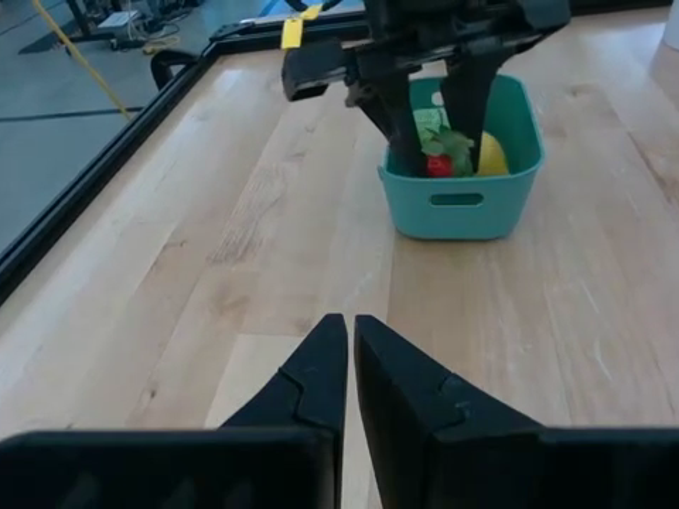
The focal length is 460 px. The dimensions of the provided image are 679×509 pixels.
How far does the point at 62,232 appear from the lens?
0.408 metres

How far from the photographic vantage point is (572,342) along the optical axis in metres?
0.261

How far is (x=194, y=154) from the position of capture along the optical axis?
489 millimetres

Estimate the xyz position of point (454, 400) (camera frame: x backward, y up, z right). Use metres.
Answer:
(-0.066, -0.021, 0.016)

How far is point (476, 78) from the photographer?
305mm

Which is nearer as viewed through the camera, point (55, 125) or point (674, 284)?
point (674, 284)

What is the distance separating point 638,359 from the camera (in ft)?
0.816

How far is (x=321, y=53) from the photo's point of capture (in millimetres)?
272

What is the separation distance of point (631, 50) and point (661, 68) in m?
0.054

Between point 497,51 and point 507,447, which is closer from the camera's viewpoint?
point 507,447

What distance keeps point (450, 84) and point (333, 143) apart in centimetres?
16.9

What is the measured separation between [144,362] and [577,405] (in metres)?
0.250

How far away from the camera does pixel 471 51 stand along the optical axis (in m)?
0.291

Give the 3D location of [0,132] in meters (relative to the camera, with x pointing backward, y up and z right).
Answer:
(-3.026, 0.855, -2.363)

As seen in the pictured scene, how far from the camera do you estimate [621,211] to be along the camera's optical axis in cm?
33.6

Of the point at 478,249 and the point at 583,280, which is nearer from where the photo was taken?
the point at 583,280

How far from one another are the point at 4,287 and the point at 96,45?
4855mm

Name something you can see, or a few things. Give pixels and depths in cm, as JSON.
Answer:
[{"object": "tub", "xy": [460, 198], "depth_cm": 30.6}]
